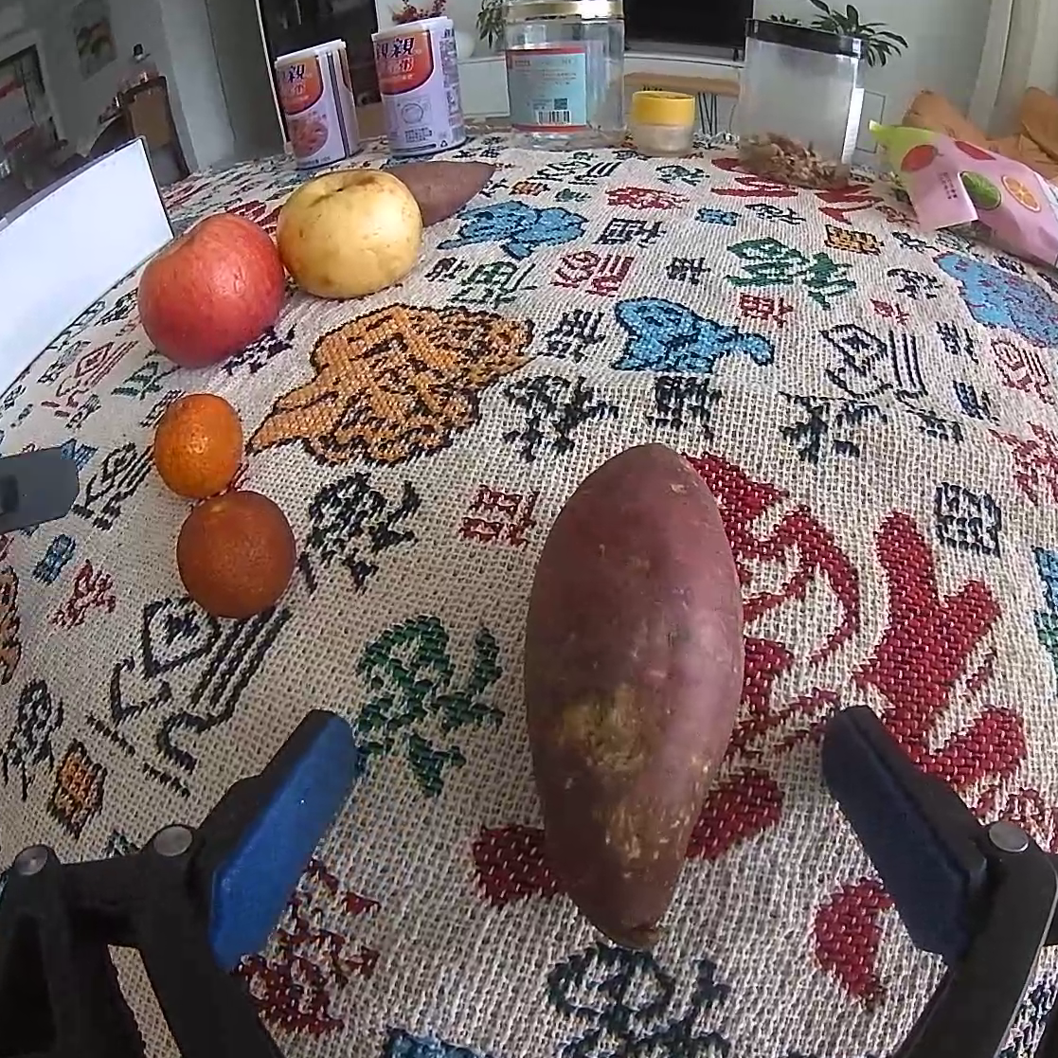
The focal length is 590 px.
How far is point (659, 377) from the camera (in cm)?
16.9
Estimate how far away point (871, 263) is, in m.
0.242
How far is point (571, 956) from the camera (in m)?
0.087
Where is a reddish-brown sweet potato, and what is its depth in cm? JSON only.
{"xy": [634, 676], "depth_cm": 8.6}
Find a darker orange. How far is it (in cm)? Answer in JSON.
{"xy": [236, 553], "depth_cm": 11.7}
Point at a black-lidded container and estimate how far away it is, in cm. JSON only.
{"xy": [804, 89], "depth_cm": 26.8}
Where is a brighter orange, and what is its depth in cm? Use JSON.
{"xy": [198, 446], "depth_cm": 14.0}
